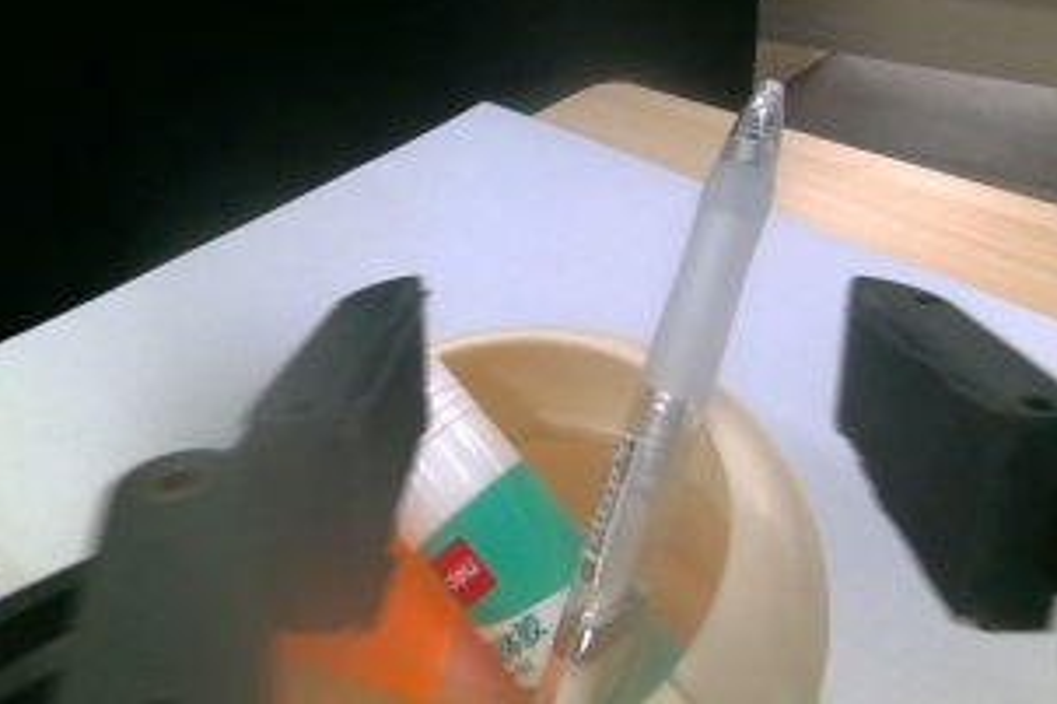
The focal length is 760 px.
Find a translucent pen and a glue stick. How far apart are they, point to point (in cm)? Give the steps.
Translucent pen: at (582, 649), depth ≈ 11.7 cm
Glue stick: at (484, 527), depth ≈ 12.8 cm
Difference in the image plane ≈ 2.2 cm
Depth difference = 12.8 − 11.7 = 1.1 cm
Total distance = √(difference in the image plane² + depth difference²) = √(2.2² + 1.1²) = 2.5 cm
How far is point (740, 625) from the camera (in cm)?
9.6
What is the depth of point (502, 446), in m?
0.135
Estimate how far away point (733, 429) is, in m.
0.121
